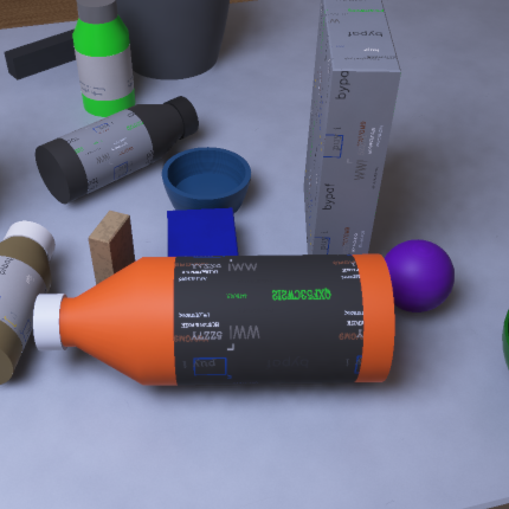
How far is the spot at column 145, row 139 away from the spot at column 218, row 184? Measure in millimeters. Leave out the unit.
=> 61
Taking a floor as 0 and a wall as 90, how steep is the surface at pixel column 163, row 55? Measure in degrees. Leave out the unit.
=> 78
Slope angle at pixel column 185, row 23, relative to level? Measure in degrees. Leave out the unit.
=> 83
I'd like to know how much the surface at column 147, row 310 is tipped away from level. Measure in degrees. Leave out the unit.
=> 34
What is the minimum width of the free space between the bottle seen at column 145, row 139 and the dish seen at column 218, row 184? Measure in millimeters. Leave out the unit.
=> 17
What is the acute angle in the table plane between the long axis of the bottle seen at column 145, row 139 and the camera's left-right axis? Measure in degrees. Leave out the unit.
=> 43
